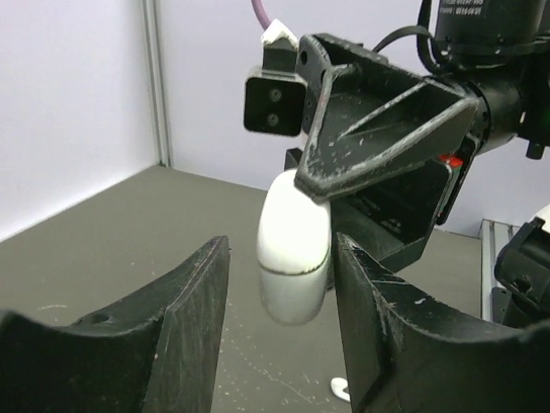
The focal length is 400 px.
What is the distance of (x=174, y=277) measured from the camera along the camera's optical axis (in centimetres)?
10.3

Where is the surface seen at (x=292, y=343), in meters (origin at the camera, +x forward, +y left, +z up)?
(0.467, -0.021, -0.160)

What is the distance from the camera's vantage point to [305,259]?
0.397 ft

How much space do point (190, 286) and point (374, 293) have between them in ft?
0.143

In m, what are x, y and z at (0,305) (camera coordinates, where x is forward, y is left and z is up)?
(0.510, 0.354, -0.127)

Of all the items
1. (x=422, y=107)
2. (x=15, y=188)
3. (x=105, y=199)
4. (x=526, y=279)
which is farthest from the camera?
(x=105, y=199)

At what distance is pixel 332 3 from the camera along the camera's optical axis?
68.1 centimetres

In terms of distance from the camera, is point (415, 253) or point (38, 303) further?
point (38, 303)

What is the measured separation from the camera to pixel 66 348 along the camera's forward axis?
4.5cm

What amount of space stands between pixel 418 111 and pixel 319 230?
80 millimetres

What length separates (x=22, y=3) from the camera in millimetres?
612

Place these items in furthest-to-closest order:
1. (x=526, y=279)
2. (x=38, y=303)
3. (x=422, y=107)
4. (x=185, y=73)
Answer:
(x=185, y=73)
(x=38, y=303)
(x=526, y=279)
(x=422, y=107)

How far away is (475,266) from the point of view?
1.995ft

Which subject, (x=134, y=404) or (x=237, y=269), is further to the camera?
(x=237, y=269)

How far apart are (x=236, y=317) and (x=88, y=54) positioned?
1.900 ft

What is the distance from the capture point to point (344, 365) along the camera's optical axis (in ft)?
1.444

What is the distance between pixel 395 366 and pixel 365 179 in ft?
0.249

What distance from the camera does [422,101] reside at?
0.544 feet

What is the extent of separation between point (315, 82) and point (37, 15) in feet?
2.132

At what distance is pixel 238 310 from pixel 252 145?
44.6cm

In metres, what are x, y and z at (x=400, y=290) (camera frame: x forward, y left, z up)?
(0.094, -0.030, -0.020)

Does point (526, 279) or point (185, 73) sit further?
point (185, 73)

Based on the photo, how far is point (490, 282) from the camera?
0.570 m
